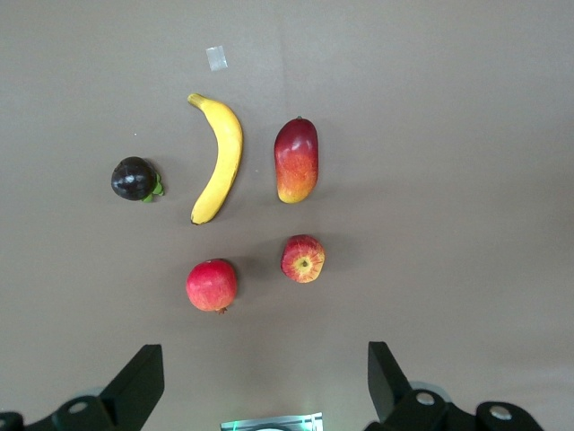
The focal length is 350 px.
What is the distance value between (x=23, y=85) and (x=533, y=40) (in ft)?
2.386

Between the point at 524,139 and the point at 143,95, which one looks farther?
the point at 524,139

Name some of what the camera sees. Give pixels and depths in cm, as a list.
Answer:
- fruits (212, 285): 51.7 cm

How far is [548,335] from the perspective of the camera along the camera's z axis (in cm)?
63.6

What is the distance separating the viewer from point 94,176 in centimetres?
52.6

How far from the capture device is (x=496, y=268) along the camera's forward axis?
59.3 centimetres

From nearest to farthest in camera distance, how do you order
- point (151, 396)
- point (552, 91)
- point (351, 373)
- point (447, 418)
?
point (447, 418)
point (151, 396)
point (552, 91)
point (351, 373)

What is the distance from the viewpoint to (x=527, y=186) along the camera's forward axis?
0.554 metres

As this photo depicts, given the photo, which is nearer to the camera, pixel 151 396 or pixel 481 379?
pixel 151 396

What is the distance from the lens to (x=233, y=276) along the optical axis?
54.9 cm

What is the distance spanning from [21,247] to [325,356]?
543 mm

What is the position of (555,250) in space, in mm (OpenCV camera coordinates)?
(454, 54, 588)

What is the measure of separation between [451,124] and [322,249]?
0.892 ft

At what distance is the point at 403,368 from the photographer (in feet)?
2.114

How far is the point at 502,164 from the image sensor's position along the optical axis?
543 mm

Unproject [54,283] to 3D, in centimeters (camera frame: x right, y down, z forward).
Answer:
(-39.2, 10.6, 57.4)

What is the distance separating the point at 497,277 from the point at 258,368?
1.483 feet

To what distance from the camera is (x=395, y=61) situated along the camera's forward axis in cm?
49.5
